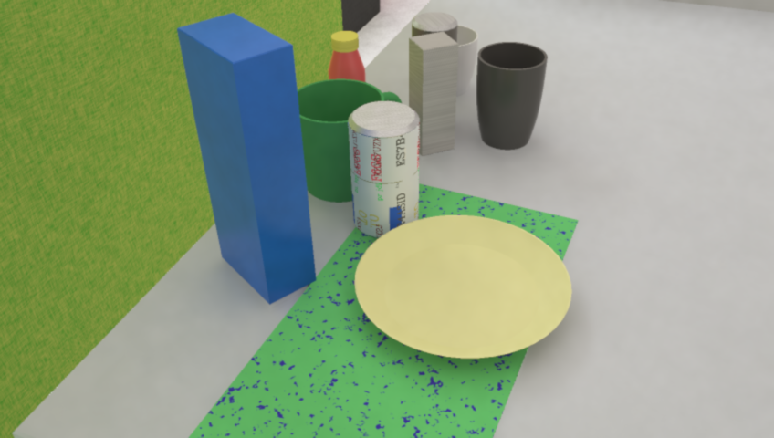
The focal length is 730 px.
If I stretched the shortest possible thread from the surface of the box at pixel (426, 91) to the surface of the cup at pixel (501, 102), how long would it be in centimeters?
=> 3.0cm
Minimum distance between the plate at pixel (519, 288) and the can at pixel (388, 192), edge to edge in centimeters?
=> 0.5cm
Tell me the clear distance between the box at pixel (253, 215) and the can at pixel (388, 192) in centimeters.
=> 7.4cm
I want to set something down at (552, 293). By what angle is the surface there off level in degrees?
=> 31°
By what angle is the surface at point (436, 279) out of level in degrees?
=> 0°
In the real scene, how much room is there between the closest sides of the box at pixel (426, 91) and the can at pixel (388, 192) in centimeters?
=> 10.2cm
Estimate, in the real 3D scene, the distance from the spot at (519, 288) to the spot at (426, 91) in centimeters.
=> 26.3cm
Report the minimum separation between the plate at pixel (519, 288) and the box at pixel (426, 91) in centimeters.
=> 14.9cm
